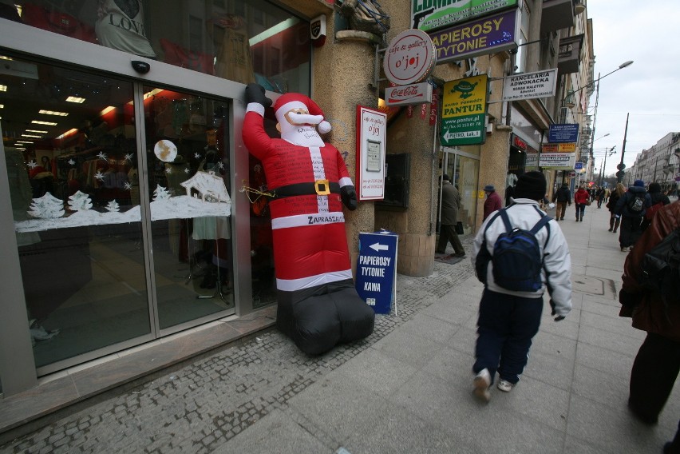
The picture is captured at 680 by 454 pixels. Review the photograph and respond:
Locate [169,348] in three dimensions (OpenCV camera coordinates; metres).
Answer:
(-1.58, 1.12, 2.97)

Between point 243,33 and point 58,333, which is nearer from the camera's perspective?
point 58,333

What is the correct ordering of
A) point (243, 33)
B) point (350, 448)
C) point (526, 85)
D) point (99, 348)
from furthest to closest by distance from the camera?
point (526, 85) → point (243, 33) → point (99, 348) → point (350, 448)

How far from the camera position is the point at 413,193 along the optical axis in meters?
5.48

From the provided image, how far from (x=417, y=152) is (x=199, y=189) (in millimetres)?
3535

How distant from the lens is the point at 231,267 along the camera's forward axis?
373 centimetres

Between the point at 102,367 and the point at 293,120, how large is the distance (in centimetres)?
276

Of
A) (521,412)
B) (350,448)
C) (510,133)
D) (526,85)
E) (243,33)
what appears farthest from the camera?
(510,133)

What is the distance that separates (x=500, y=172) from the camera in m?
9.76

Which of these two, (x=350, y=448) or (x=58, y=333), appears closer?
(x=350, y=448)

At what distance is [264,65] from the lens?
3980 millimetres

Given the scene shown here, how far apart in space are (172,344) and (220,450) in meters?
1.36

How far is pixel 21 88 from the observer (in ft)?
7.94

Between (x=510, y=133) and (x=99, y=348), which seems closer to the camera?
(x=99, y=348)

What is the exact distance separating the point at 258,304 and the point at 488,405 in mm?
2657

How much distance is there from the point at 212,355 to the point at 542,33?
17634 millimetres

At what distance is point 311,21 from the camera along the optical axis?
13.4ft

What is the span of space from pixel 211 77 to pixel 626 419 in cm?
451

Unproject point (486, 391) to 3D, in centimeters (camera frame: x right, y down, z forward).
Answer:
(106, 119, 233)

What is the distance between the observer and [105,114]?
2832 millimetres

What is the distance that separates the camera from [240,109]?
3.47 m

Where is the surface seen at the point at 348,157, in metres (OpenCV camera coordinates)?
(0.11, -0.89, 4.12)

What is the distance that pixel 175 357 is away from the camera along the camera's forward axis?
9.23 feet
